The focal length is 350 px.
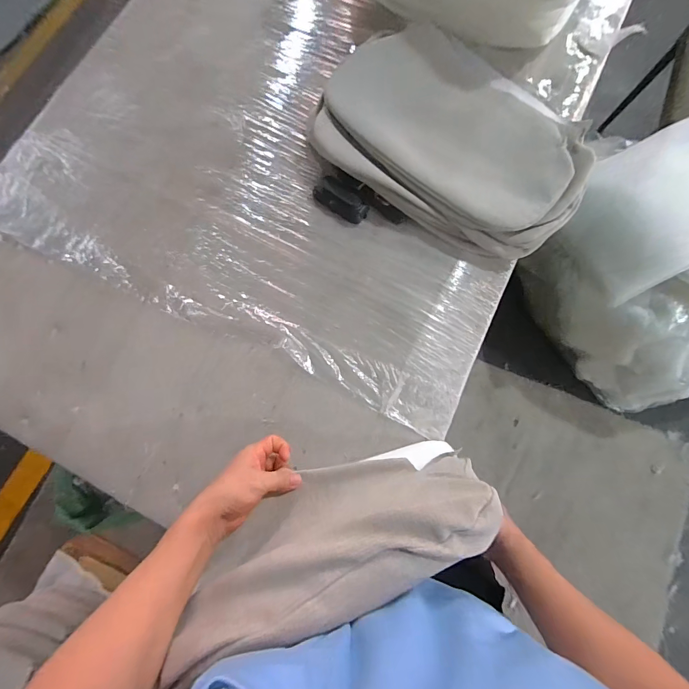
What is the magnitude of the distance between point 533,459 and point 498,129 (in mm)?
1111

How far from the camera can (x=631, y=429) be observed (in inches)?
49.89

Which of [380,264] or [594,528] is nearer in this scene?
[380,264]

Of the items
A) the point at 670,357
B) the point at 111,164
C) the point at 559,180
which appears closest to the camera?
the point at 559,180

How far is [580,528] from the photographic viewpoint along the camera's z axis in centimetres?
122.1

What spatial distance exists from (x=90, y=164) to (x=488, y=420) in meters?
1.369

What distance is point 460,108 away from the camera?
2.110 ft

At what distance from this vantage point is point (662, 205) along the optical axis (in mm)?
1006

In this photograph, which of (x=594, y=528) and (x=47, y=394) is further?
(x=594, y=528)

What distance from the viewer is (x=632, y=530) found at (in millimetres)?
1214

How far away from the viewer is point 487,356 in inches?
59.69

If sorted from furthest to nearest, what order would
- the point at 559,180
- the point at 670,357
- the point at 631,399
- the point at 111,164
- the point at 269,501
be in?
the point at 631,399
the point at 670,357
the point at 111,164
the point at 559,180
the point at 269,501

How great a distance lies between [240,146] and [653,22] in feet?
8.125

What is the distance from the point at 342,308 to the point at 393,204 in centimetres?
21.6

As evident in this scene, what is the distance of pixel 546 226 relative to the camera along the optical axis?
0.598 m

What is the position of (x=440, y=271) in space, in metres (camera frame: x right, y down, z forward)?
(0.170, -0.129, 0.627)

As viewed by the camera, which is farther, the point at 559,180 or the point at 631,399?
the point at 631,399

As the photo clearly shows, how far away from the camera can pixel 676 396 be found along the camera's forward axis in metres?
1.097

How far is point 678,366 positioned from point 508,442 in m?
0.542

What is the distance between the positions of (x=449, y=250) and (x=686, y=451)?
132.2 centimetres

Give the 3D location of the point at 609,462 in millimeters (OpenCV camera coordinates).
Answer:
(954, 425, 1268)

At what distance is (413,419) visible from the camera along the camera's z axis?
58.3cm

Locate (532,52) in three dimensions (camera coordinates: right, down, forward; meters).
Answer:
(0.365, -0.567, 0.684)
